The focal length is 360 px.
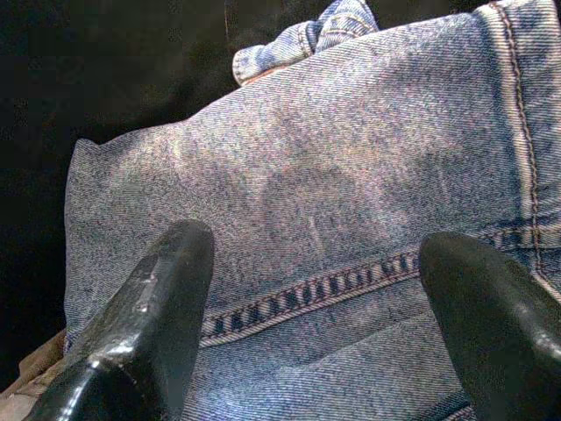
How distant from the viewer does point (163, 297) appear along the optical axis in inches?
2.53

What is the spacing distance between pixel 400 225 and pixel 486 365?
52 millimetres

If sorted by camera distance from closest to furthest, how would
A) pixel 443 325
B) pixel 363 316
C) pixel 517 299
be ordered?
pixel 517 299 < pixel 443 325 < pixel 363 316

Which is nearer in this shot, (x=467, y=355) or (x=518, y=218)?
(x=467, y=355)

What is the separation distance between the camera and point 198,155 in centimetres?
12.3

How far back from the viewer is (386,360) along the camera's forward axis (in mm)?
110

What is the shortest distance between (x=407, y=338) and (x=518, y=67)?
0.081m

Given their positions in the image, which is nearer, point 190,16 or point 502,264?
point 502,264

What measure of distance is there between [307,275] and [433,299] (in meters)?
0.040

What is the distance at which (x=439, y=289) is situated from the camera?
95mm

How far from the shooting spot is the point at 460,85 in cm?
9.7

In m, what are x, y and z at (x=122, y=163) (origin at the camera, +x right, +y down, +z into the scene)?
(-0.059, -0.018, 0.129)

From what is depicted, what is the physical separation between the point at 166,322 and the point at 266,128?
7.2cm

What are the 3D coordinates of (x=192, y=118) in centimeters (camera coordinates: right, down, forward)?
(-3.3, -3.4, 12.8)

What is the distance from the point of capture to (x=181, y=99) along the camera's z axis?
13.8 centimetres

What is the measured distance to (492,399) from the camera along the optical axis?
0.230 feet

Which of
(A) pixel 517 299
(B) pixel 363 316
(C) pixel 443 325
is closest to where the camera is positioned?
(A) pixel 517 299

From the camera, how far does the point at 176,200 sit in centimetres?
12.3

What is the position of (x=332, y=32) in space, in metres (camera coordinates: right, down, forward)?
(0.014, -0.054, 0.106)

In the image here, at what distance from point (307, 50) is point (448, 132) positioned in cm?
5.0

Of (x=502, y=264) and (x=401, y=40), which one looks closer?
(x=502, y=264)

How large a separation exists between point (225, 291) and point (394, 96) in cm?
8.1

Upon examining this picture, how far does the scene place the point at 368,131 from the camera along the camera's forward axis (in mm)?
108
